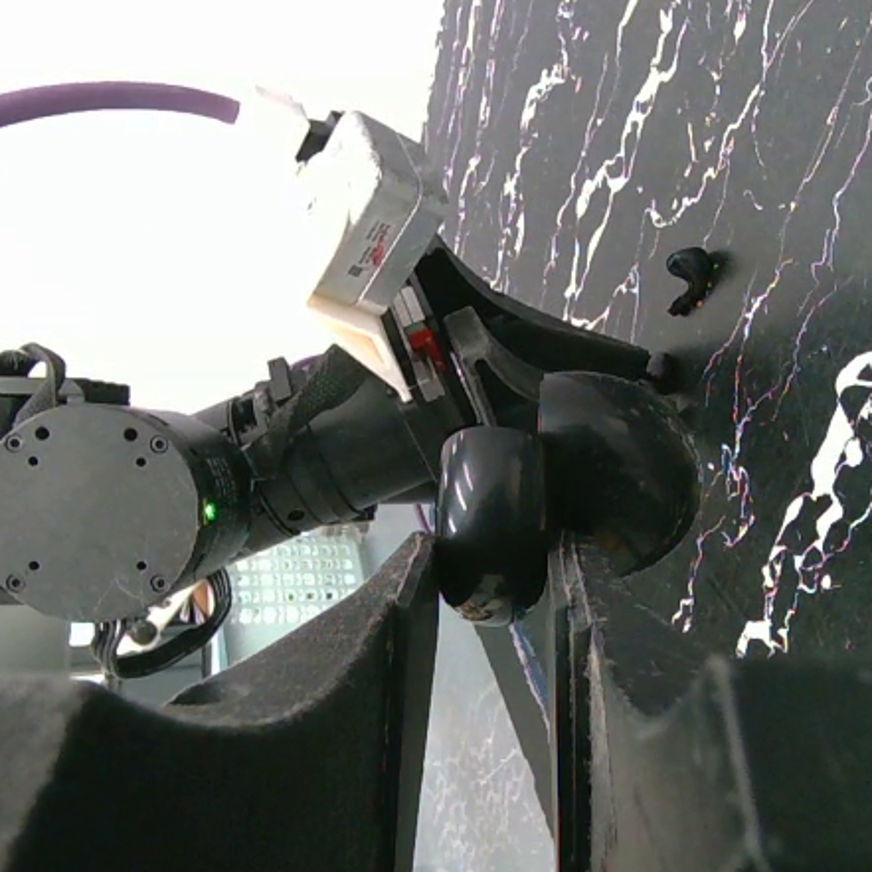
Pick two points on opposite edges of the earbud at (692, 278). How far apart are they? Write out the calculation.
True size ~ 2.5 cm
Edges: (692, 248), (692, 309)
Size in pixels = 309 - 248 = 61 px
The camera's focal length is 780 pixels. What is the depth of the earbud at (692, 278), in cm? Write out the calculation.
Distance from the camera = focal length * true size / size in pixels = 780 * 2.5 / 61 = 32.0 cm
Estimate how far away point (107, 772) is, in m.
0.04
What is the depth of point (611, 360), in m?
0.32
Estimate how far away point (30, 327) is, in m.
0.72
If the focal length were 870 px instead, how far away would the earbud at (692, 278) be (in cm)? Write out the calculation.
Distance from the camera = focal length * true size / size in pixels = 870 * 2.5 / 61 = 35.7 cm
